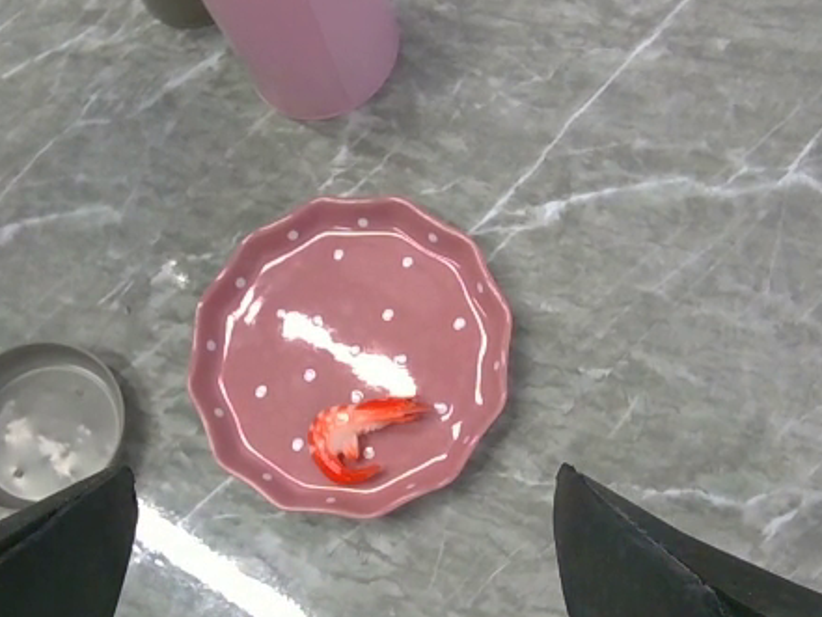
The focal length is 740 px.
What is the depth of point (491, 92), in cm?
46.8
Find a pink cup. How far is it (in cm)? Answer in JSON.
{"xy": [308, 21], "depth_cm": 40.0}
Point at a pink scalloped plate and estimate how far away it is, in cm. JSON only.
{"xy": [355, 301], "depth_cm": 45.1}
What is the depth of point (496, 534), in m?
0.416
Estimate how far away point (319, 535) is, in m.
0.438
